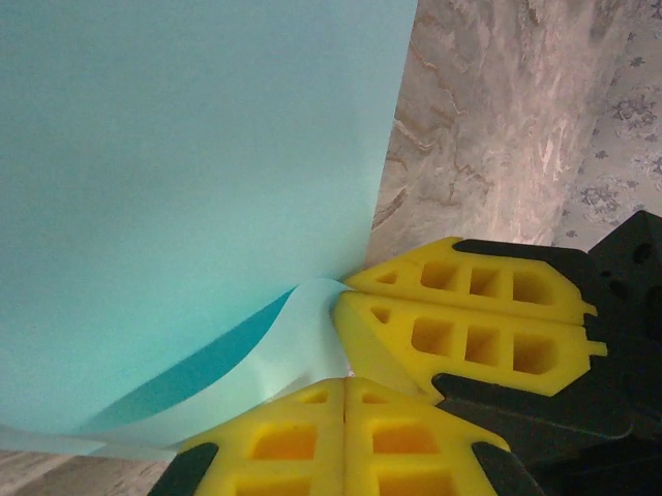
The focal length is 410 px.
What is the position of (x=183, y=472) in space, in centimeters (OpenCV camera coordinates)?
(-2.2, 3.2, 5.7)

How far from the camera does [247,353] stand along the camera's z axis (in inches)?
3.73

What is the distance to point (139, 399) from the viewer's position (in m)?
0.075

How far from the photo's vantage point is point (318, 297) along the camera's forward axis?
0.358 feet

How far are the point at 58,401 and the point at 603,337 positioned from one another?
0.112 metres

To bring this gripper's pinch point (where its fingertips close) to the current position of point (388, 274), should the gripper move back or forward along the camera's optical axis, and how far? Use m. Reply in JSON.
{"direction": "forward", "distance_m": 0.024}

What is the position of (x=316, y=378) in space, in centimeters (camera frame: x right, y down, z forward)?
(-0.6, 3.8, 11.8)

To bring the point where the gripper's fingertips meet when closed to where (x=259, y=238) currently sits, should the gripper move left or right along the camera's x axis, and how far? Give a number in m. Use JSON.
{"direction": "left", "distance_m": 0.018}

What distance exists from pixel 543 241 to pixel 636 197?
17.7 centimetres

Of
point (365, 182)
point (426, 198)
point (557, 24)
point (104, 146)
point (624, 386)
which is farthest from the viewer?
point (557, 24)

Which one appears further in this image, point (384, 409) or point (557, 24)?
point (557, 24)

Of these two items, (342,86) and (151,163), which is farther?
(342,86)

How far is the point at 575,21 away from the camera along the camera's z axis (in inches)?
9.34

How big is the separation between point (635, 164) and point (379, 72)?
56.6 cm

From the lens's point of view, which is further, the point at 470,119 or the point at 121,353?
the point at 470,119

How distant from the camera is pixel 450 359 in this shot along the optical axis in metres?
0.095

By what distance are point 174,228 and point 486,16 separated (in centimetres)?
13.1

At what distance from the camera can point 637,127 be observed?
1.658 feet

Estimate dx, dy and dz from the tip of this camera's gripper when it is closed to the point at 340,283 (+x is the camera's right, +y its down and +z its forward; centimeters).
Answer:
(0.0, -2.5, 2.3)

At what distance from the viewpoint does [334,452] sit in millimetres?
61

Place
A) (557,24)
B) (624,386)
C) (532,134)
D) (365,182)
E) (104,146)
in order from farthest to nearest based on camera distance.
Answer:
(532,134), (557,24), (365,182), (624,386), (104,146)

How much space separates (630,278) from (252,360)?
0.349 feet

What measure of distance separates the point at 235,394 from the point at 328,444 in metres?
0.038

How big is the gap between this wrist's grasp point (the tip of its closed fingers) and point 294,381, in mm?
22

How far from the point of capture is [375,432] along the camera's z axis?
0.071 meters

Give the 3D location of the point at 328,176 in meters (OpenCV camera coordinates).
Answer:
(-0.002, -0.017, 0.097)

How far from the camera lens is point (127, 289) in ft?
0.216
